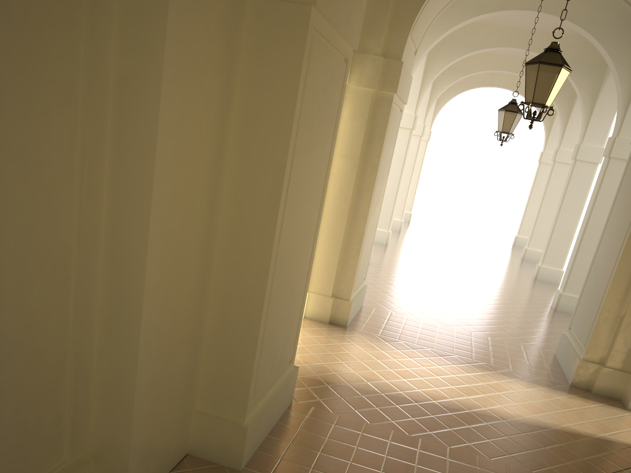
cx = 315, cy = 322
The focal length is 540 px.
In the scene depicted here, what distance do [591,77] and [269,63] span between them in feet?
47.2

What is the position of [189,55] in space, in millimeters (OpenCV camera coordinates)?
(-724, -1538, 3102)

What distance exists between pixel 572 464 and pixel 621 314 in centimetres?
299

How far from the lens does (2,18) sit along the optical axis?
7.44 feet

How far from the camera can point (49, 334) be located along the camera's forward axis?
307cm

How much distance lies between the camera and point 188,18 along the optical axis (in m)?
3.00

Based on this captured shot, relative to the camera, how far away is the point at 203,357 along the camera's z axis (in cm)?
446

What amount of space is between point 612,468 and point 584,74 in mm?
12882

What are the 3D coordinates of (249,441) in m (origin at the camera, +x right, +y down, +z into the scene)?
(-0.57, 1.03, 4.65)

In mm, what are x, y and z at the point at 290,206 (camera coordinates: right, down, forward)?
(-195, -910, 4210)

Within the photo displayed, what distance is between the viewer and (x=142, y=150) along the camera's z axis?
9.99 feet

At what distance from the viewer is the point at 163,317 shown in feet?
11.9

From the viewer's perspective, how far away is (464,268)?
15888mm

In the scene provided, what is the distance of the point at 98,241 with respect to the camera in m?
3.23

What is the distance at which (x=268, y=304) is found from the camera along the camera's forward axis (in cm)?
435

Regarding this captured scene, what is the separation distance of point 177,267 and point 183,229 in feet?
0.85

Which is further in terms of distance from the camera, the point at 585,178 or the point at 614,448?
the point at 585,178

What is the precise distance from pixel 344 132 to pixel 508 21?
9447mm

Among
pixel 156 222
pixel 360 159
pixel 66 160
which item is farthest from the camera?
pixel 360 159

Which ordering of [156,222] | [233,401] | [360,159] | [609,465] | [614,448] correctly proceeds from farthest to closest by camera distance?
[360,159], [614,448], [609,465], [233,401], [156,222]

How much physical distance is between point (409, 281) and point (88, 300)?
407 inches

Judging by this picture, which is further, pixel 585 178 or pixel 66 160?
pixel 585 178
